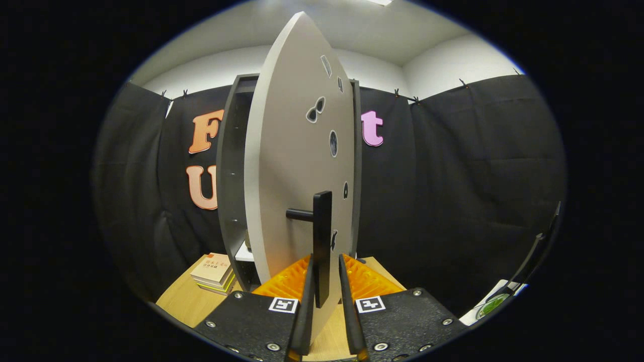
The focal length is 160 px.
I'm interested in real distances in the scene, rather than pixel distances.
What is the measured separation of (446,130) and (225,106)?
113.9cm

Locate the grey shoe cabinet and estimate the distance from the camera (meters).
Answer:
(229,166), 0.401 meters

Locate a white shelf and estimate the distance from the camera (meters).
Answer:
(244, 253), 0.408 meters

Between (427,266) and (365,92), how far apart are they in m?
1.409

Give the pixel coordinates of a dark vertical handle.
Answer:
(322,237)

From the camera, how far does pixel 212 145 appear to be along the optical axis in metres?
0.735

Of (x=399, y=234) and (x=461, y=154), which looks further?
(x=399, y=234)

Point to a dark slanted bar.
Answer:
(533, 256)

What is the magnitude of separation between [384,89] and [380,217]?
1096 mm

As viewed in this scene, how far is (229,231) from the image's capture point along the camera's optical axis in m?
0.380

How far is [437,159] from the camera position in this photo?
87.4 cm

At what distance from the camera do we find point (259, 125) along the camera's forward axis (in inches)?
4.07

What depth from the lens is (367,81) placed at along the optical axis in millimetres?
995

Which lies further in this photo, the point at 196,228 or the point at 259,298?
the point at 196,228

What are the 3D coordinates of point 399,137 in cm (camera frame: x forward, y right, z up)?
(93.2, 46.2, 36.9)

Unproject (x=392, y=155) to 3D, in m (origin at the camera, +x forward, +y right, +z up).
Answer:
(0.931, 0.403, 0.227)

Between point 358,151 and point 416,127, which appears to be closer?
point 358,151

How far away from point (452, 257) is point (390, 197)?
63.5 centimetres

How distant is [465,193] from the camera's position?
701 millimetres

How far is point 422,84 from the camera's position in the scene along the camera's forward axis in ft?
3.008

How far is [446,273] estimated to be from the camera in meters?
0.717

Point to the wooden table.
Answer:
[181, 304]
